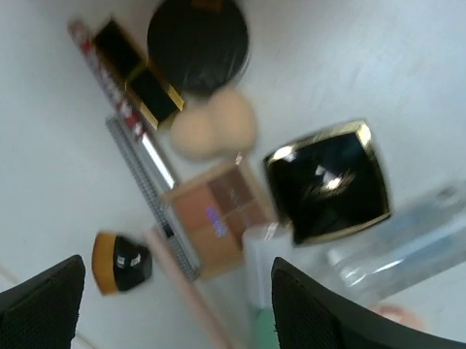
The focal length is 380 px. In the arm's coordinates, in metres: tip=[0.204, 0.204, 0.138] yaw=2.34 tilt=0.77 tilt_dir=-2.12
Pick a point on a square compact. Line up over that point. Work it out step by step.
Square compact: pixel (324, 175)
Going straight down, the gripper lands at: (222, 222)
Gap right in the picture ≈ 0.064 m
Gap up in the picture ≈ 0.034 m
Picture right, in the arm's axes = (cos(yaw), sin(yaw)) = (cos(2.34), sin(2.34)) = (-0.696, 0.718)
Picture up, in the arm's axes = (-sin(yaw), cos(yaw)) = (-0.718, -0.696)
Move = gap right * picture right + gap up * picture up = 0.064 * (-0.696, 0.718) + 0.034 * (-0.718, -0.696) = (-0.069, 0.022) m
Target = tip + move = (0.204, 0.204) + (-0.069, 0.022) = (0.135, 0.226) m
Length of the move = sqrt((-0.069)^2 + 0.022^2) = 0.072 m
Lined up before moving (within 0.02 m)? 0.072 >= 0.02, so no
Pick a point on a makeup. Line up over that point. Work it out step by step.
Makeup: pixel (223, 202)
Going straight down, the gripper lands at: (222, 222)
Gap right in the picture ≈ 0.000 m
Gap up in the picture ≈ 0.015 m
Picture right, in the arm's axes = (cos(yaw), sin(yaw)) = (cos(2.34), sin(2.34)) = (-0.696, 0.718)
Picture up, in the arm's axes = (-sin(yaw), cos(yaw)) = (-0.718, -0.696)
Move = gap right * picture right + gap up * picture up = 0.000 * (-0.696, 0.718) + 0.015 * (-0.718, -0.696) = (-0.011, -0.010) m
Target = tip + move = (0.204, 0.204) + (-0.011, -0.010) = (0.193, 0.194) m
Length of the move = sqrt((-0.011)^2 + (-0.010)^2) = 0.015 m
Lined up before moving (within 0.02 m)? 0.015 < 0.02, so yes
